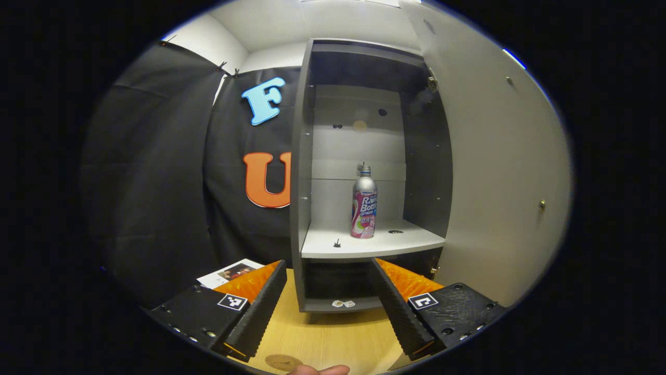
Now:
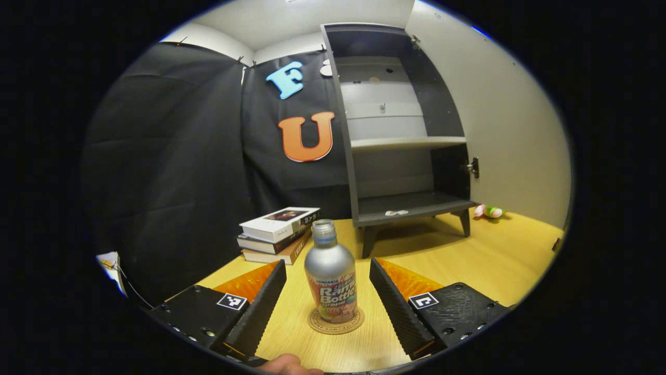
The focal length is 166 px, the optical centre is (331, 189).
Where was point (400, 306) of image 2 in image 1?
on the gripper
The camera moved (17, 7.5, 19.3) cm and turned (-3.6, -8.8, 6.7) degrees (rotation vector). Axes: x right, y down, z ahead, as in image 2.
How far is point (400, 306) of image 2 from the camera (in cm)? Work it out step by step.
Match in image 1: it moves with the camera, so can't triangulate
Depth by eye ≈ 6.8 cm
